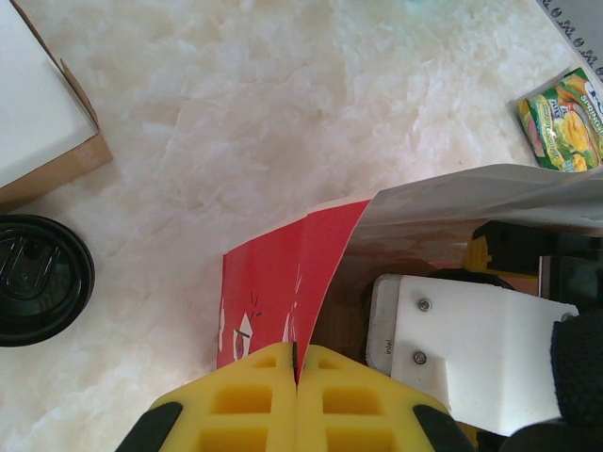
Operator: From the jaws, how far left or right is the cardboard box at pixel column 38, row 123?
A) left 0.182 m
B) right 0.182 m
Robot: A
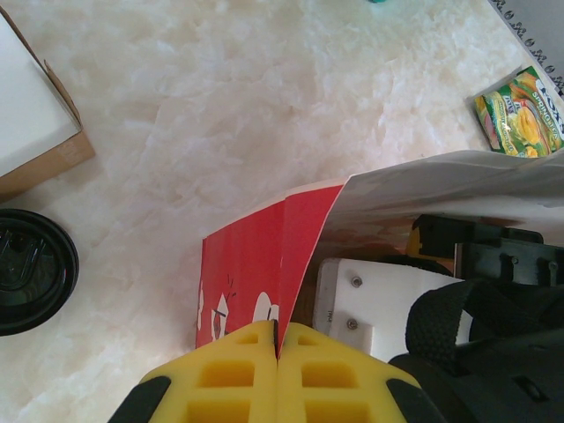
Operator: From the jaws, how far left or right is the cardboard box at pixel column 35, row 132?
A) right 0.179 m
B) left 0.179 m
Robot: B
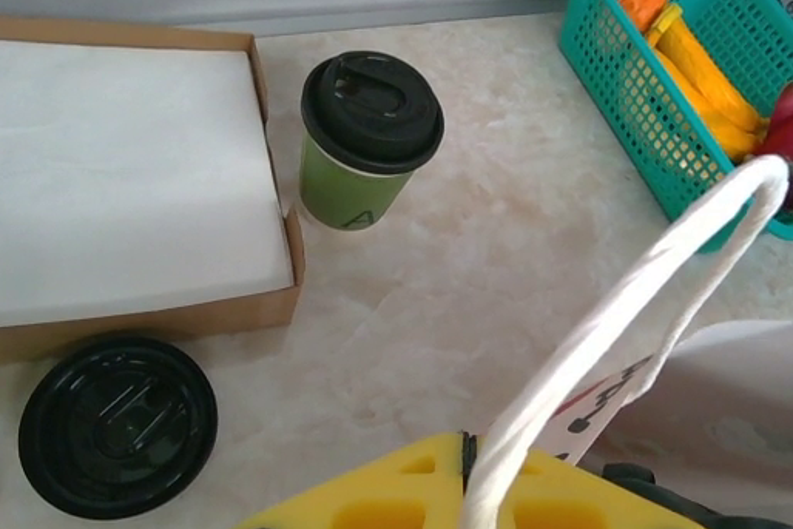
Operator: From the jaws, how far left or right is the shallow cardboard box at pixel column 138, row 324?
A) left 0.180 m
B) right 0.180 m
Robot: A
